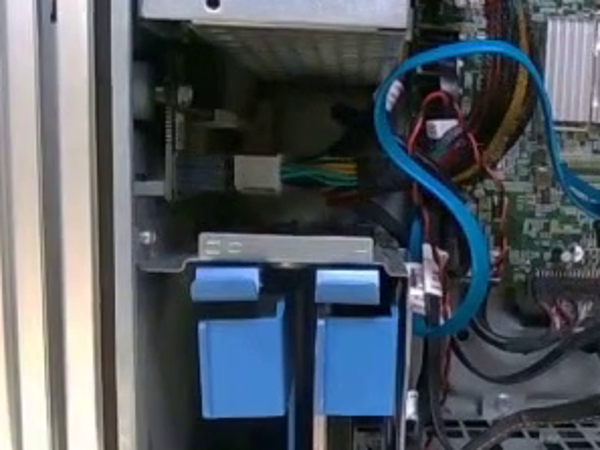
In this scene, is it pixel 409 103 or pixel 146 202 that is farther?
pixel 409 103

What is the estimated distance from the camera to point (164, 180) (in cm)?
21.9

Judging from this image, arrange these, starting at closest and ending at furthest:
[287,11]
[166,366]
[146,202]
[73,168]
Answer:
[287,11], [146,202], [166,366], [73,168]

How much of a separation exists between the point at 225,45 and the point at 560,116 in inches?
6.36

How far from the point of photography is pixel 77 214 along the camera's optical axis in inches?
14.15

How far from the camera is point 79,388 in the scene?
363 millimetres

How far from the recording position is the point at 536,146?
0.334 meters

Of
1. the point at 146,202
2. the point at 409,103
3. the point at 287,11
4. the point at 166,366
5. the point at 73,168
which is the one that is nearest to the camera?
the point at 287,11

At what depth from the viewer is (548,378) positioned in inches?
13.84

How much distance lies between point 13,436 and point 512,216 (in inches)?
9.43

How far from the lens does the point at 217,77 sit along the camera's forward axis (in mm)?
235

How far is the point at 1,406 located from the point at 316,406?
0.209 meters

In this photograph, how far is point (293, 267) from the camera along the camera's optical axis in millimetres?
208

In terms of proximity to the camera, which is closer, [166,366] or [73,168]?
[166,366]

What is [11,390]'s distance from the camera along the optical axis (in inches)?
14.34

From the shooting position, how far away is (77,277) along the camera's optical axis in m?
0.361

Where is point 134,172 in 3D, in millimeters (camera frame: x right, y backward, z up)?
(-40, -204, 12)

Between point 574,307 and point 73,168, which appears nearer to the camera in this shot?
point 574,307

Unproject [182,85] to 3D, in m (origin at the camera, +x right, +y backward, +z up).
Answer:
(-0.031, -0.223, 0.037)

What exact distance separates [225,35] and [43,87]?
0.567 ft

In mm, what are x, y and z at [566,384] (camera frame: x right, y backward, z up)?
(122, -352, -73)

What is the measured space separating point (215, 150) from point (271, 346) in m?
0.068

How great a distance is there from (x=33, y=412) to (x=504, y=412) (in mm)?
210
